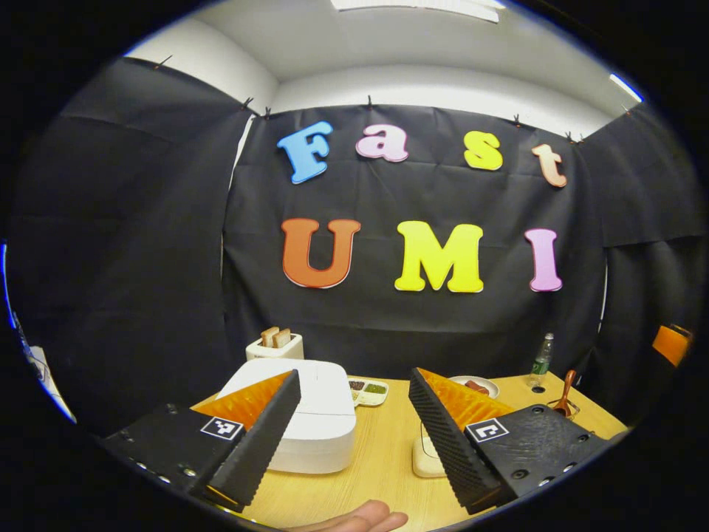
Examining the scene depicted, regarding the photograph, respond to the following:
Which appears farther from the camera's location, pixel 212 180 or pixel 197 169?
pixel 212 180

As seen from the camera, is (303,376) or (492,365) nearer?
(303,376)

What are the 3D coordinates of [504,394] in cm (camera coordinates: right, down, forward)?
(45.8, 45.2, 51.2)

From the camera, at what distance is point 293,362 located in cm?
48.7

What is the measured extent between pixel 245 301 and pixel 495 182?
1.16 m

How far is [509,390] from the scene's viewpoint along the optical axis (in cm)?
53.2

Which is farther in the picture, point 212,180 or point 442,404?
point 212,180

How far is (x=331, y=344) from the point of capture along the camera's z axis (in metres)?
0.84

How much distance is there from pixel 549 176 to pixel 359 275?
98.6cm

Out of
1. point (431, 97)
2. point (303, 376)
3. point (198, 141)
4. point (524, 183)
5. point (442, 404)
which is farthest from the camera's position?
point (431, 97)

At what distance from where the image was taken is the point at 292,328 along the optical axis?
0.85m

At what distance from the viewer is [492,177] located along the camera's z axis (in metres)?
0.79

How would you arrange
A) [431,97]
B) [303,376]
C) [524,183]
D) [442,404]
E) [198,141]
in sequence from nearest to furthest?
1. [442,404]
2. [303,376]
3. [198,141]
4. [524,183]
5. [431,97]

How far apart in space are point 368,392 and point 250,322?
56.4 centimetres

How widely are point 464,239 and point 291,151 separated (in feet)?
2.75

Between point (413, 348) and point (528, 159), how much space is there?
1.05 m

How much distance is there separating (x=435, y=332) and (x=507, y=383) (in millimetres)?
357

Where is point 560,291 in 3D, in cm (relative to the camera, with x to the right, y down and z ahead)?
(82.2, 11.2, 66.8)

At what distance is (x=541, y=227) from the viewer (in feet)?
2.35

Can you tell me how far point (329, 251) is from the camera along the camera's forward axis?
873 millimetres

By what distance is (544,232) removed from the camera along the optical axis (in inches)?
27.93

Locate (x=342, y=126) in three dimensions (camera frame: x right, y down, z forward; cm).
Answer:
(-6.3, -71.7, 89.7)

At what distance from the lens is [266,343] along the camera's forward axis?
61.4 centimetres
